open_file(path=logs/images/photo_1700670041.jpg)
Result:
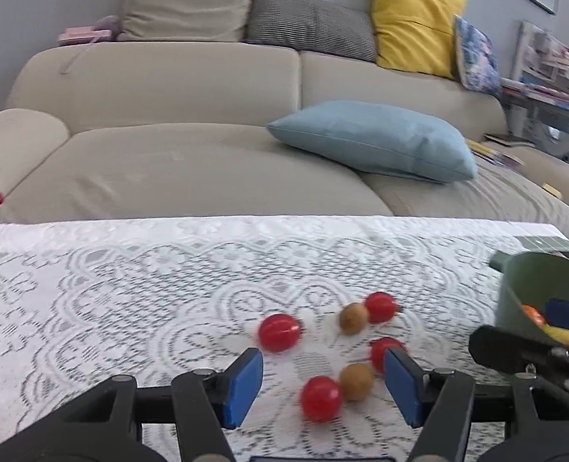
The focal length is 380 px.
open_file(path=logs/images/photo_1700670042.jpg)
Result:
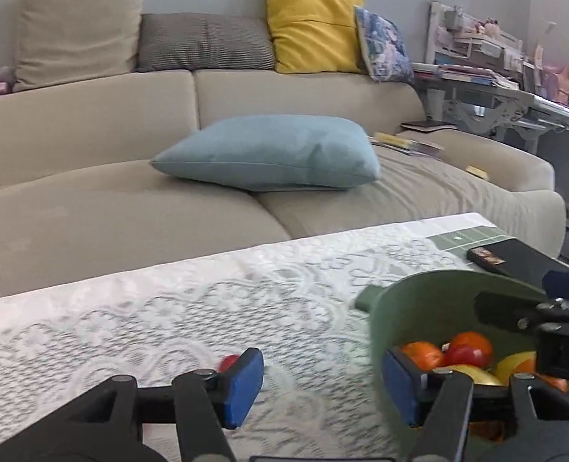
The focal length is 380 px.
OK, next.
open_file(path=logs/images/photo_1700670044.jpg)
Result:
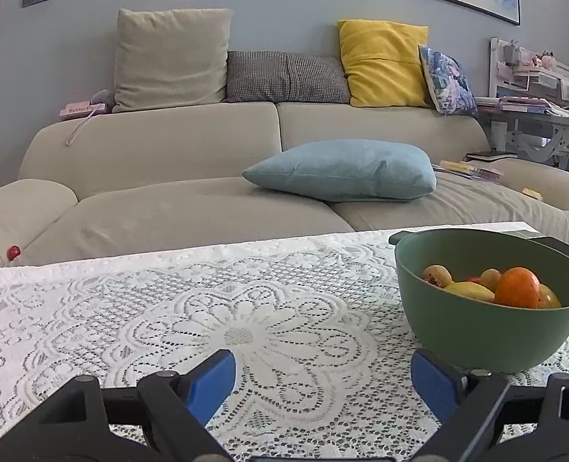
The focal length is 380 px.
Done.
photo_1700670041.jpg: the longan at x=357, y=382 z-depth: 238 mm
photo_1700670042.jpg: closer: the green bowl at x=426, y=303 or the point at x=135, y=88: the green bowl at x=426, y=303
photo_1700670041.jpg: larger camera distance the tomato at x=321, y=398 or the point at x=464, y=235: the point at x=464, y=235
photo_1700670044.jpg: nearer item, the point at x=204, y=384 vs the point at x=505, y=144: the point at x=204, y=384
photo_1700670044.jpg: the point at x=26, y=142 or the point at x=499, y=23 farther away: the point at x=499, y=23
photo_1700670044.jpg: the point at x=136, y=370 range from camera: 294 mm
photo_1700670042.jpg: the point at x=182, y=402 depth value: 82 mm
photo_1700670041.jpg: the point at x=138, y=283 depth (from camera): 348 mm
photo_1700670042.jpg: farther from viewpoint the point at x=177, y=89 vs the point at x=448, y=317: the point at x=177, y=89
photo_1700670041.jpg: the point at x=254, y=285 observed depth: 368 mm
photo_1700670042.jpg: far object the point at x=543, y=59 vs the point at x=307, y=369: the point at x=543, y=59
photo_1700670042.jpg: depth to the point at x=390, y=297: 270 mm
